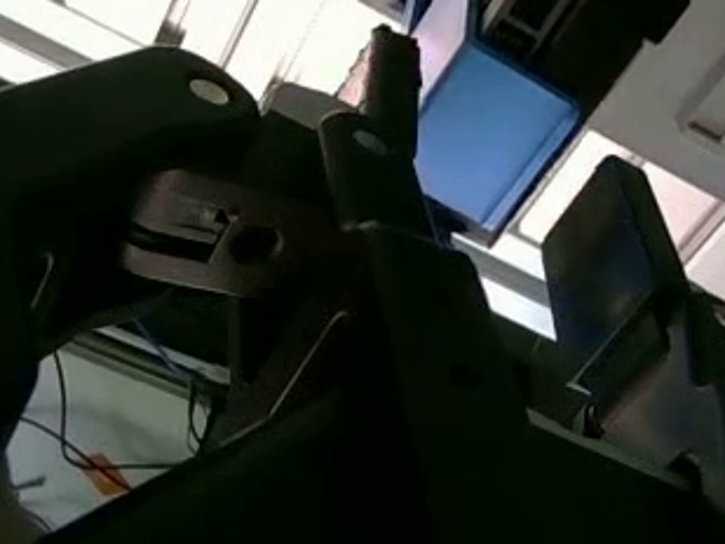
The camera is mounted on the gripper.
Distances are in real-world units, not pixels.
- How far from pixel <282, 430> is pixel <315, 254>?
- approximately 3.0 centimeters
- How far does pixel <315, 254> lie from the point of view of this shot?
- approximately 10.4 centimeters
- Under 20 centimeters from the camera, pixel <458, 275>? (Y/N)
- Y
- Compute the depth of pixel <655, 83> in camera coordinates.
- approximately 29.1 centimeters
